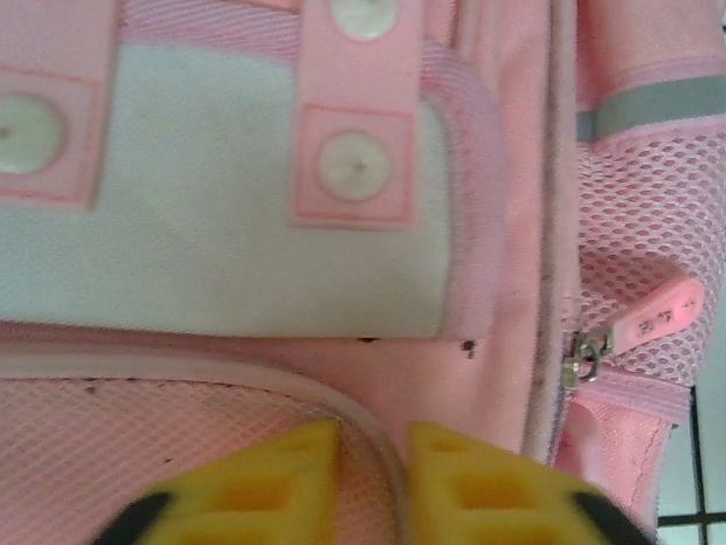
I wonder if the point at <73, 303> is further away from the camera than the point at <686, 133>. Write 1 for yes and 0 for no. 0
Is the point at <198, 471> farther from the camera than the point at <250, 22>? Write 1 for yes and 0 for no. 0
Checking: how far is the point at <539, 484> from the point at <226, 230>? ~66 mm
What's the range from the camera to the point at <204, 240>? ~84 mm
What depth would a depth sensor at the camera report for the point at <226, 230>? ~85 mm
